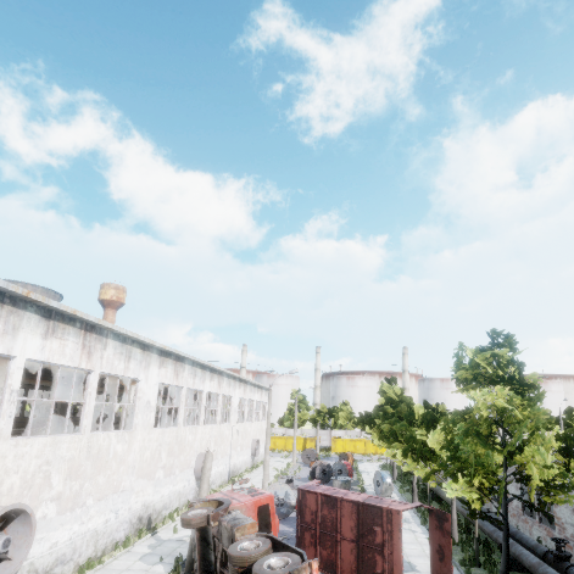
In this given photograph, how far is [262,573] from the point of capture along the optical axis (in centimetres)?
900

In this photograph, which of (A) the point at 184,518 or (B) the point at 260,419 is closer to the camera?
(A) the point at 184,518

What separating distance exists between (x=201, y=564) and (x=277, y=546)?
4.72 meters

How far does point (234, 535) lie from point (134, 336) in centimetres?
1097

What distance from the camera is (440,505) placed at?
2651cm

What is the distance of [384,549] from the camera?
43.8 ft

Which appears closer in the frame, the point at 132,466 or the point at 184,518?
the point at 184,518

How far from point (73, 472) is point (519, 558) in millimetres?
18333

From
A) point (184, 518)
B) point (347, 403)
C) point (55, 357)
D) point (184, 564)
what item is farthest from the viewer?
point (347, 403)

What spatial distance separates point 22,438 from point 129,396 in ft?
39.1

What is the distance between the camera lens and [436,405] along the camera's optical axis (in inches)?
2895

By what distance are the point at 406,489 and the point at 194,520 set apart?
84.6 ft

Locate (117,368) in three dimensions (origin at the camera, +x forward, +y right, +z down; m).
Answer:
(18.51, -7.92, 4.03)

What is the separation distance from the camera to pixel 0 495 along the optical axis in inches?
472

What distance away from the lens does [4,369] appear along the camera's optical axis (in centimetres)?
1594

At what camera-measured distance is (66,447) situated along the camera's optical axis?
14.9m

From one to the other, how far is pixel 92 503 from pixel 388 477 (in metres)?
22.7

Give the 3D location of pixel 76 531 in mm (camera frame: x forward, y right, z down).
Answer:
(15128, -8408, 9934)

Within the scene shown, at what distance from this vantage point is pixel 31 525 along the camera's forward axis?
12233 millimetres

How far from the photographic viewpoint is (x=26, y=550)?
1195cm

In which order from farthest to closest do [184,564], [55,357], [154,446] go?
[154,446], [184,564], [55,357]

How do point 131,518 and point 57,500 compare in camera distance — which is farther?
point 131,518

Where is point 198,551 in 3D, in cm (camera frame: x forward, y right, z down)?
(1374, -329, 994)
